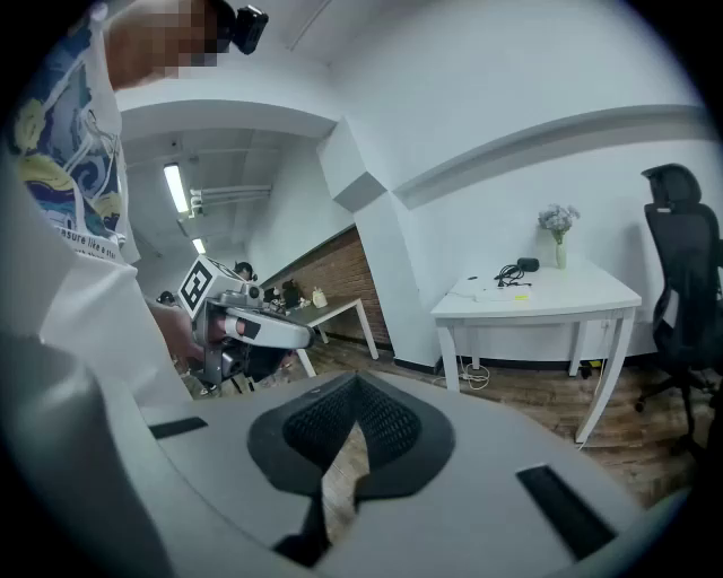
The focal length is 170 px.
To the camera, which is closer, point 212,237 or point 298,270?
point 298,270

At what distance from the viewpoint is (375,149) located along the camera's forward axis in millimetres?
1098

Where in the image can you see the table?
(565, 308)

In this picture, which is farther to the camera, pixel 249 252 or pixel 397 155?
pixel 249 252

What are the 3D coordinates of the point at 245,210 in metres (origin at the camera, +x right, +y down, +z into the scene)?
(-2.833, -1.856, 3.482)

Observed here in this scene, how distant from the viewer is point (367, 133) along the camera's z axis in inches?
42.08

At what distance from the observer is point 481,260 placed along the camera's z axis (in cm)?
100.5

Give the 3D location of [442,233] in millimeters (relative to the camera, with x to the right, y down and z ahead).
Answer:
(580, -390, 1143)

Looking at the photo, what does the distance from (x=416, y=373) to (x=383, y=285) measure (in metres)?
0.850

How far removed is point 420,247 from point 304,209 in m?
1.631

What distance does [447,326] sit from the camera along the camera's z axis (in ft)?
2.378

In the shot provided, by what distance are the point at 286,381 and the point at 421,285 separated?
193.1 centimetres

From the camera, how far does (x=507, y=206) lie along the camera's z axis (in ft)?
2.596

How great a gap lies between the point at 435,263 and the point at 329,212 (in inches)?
48.72

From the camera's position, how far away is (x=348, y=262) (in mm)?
2017

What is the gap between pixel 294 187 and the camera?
6.966 feet

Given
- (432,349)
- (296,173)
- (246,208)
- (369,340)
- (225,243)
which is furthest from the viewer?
(225,243)

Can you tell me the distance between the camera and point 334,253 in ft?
7.026
